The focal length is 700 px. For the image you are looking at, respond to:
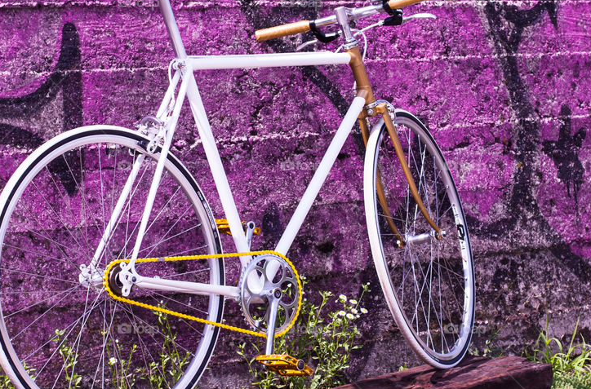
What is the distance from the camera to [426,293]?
345 cm

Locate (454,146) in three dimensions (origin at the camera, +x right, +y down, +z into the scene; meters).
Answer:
(0.78, -0.24, 3.48)

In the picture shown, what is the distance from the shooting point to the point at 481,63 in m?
3.55

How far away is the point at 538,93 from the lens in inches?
145

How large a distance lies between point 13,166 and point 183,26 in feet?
2.96

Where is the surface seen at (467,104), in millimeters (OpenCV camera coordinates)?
(857, -448, 3514)

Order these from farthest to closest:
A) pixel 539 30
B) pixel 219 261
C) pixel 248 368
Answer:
pixel 539 30
pixel 248 368
pixel 219 261

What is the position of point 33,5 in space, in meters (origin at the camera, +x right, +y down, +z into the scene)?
(-1.02, -0.74, 2.71)

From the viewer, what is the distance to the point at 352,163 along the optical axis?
3.28 metres

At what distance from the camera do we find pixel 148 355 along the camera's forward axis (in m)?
2.85

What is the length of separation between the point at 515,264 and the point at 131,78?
2100 mm

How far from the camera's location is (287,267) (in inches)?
102

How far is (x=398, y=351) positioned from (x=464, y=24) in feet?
5.39

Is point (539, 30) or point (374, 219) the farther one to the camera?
point (539, 30)

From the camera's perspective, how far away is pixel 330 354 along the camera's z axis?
3.03 metres

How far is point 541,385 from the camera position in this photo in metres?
2.87

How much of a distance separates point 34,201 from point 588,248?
2.79 metres

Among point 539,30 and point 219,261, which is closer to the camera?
point 219,261

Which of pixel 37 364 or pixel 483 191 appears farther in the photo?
pixel 483 191

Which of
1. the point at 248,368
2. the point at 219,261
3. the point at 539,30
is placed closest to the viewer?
the point at 219,261

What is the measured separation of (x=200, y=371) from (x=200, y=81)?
3.99ft

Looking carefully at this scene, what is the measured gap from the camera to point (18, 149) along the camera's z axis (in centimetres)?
269

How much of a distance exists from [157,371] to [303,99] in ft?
4.38
